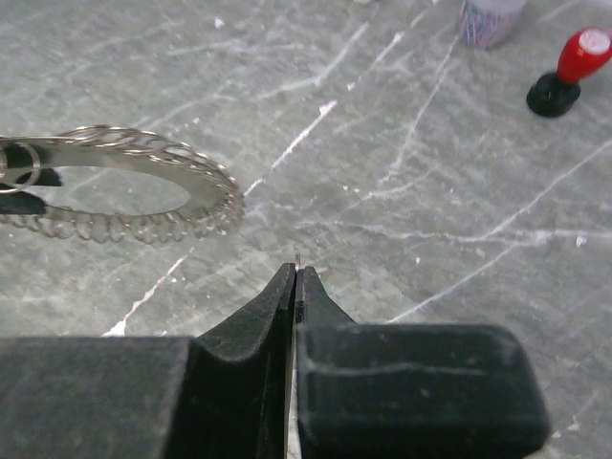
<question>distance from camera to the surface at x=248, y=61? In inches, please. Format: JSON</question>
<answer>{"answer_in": 16.3}</answer>
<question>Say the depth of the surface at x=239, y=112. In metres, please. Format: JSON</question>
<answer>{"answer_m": 0.391}</answer>
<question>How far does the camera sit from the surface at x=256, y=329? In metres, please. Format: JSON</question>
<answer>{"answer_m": 0.082}</answer>
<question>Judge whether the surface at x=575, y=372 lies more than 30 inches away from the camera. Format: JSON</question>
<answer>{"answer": false}</answer>
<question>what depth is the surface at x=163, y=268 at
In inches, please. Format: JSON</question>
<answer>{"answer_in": 13.3}</answer>
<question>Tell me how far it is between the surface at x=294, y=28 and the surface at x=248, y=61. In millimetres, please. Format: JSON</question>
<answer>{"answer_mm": 68}</answer>
